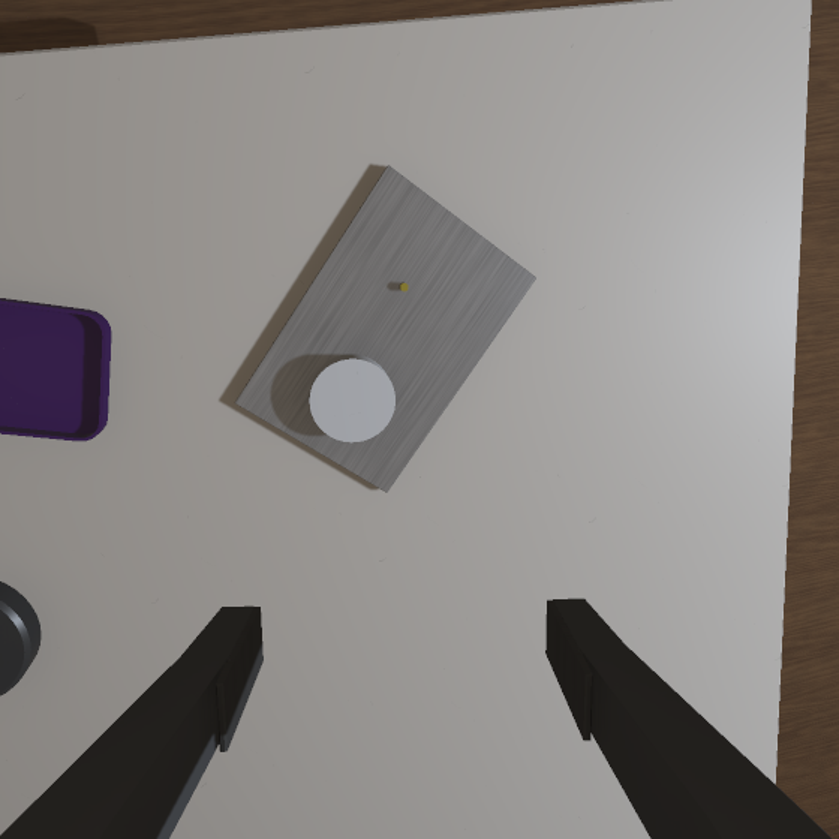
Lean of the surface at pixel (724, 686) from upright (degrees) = 90
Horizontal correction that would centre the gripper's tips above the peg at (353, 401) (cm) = 1.6
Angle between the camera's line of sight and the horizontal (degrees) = 72
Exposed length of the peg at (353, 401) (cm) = 1.9
